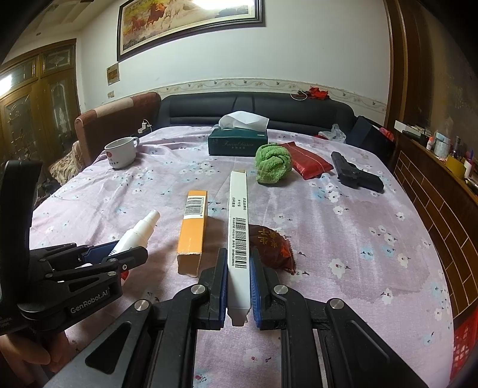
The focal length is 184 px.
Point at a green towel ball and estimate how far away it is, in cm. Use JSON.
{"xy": [273, 163], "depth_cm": 31.0}
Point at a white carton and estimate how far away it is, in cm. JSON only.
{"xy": [239, 239], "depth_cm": 11.8}
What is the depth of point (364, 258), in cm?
19.3
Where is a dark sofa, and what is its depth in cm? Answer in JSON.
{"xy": [269, 110], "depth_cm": 127.4}
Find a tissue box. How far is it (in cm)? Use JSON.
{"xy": [238, 145], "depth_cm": 41.9}
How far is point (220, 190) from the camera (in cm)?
32.0
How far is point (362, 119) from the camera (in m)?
0.924
